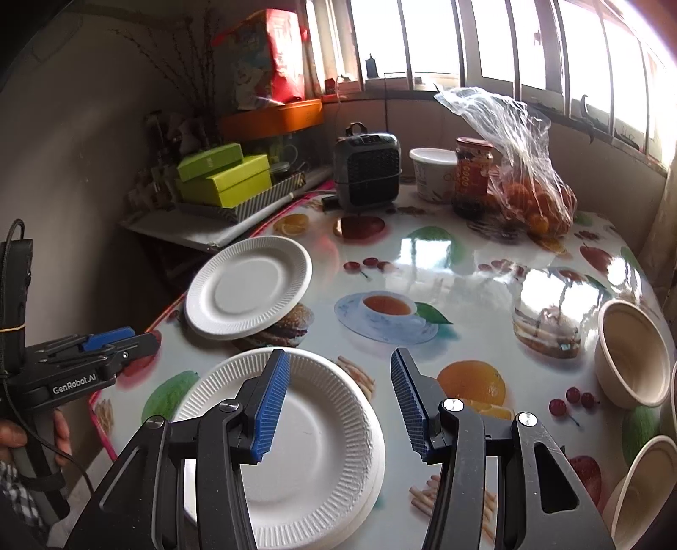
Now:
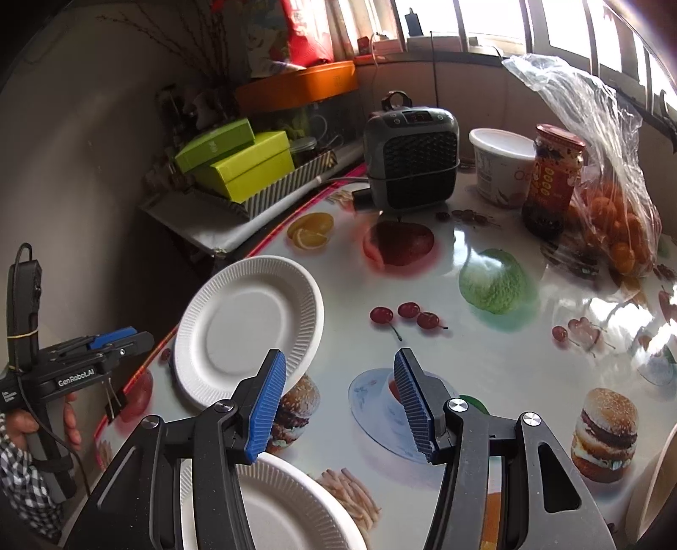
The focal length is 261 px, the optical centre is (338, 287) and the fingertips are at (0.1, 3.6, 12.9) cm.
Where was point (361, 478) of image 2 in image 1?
[353, 360]
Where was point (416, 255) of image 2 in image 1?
[372, 232]
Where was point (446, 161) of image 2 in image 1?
[391, 170]
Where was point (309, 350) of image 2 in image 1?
[301, 288]
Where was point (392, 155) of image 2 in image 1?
[353, 165]
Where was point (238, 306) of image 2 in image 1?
[241, 271]
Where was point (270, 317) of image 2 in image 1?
[269, 275]
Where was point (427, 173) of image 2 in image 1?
[379, 178]
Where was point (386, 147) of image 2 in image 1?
[349, 160]
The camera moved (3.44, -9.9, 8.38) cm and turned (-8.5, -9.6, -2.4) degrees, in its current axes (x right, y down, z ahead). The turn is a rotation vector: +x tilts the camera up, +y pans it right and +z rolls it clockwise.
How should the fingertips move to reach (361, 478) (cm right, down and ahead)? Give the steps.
In image 1: (353, 360)
Lens distortion: too large to triangulate
Depth ≈ 14.5 cm
Right of the camera ≈ 1.6 cm
Down from the camera ≈ 13.2 cm
Offset = (right, down, depth) − fingertips = (1.6, 13.2, 14.5) − (0.1, 3.6, 12.9) = (1.5, 9.6, 1.6) cm
Would the fingertips close on that exact spot? no
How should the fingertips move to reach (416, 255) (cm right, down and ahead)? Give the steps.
In image 1: (372, 232)
Lens distortion: small
With the camera's turn undone = (372, 232) rotated by (8.5, 9.6, 2.4) degrees = (424, 189)
Disparity in y = 189 − 255 = -66 px
Pixels from centre = 189 − 287 = -98 px
Depth = (focal length × move down − pixels from centre × move ahead) ÷ disparity = (261 × (-9.9) − (-98) × 8.38) ÷ (-66) = (-2583.9 − (-821.24)) ÷ (-66) = -1762.66 ÷ (-66) = 26.7 cm
Right of the camera ≈ 8.3 cm
Down from the camera ≈ -3.4 cm
Offset = (right, down, depth) − fingertips = (8.3, -3.4, 26.7) − (0.1, 3.6, 12.9) = (8.2, -7.0, 13.8) cm
Would the fingertips close on that exact spot? no
